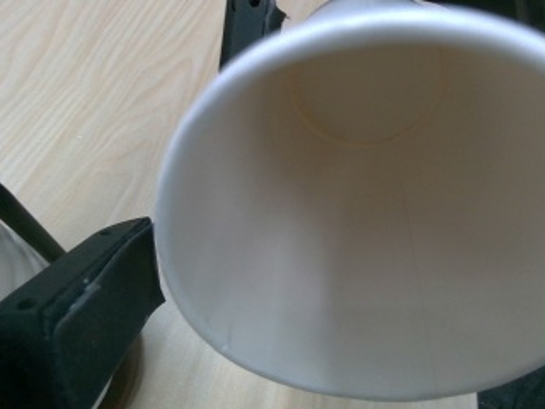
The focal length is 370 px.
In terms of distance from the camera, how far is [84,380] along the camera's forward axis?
6.4cm

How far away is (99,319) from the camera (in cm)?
6.7

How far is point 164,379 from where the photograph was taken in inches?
7.51

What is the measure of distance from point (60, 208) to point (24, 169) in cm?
4.2

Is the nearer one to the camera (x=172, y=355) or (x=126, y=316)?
(x=126, y=316)

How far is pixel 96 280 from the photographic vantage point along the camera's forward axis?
66mm

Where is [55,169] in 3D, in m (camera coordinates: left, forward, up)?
(0.143, 0.254, 0.023)

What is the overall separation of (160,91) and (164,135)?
4.8cm

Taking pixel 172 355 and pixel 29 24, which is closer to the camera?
pixel 172 355

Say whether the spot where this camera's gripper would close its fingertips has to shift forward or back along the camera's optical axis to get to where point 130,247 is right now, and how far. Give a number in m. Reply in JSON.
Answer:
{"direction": "back", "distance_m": 0.037}

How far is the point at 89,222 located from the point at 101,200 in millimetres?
17

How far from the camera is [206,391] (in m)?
0.189

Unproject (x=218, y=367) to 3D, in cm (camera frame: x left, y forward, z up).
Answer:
(2.8, 19.5, -8.5)

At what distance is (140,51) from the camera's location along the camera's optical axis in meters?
0.326

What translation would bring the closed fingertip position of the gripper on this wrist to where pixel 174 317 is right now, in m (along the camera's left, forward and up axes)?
(0.072, 0.095, -0.055)

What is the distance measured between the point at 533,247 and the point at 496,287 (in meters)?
0.012

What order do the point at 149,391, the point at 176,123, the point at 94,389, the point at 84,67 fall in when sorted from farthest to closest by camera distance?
the point at 84,67
the point at 176,123
the point at 149,391
the point at 94,389

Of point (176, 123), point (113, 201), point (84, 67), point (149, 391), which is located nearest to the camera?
point (149, 391)

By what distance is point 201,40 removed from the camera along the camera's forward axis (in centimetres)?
34.2

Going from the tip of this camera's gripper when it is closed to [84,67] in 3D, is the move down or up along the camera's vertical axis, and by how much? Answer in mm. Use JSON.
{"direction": "up", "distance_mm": 118}

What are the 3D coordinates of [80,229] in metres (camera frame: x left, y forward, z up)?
(0.116, 0.232, -0.015)

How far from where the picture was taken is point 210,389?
18.9 cm

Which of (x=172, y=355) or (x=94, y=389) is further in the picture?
(x=172, y=355)

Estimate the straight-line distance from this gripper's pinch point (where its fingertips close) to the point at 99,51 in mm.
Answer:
298

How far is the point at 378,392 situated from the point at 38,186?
0.243m

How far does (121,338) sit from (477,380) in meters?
0.072

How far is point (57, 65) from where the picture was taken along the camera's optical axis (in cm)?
30.8
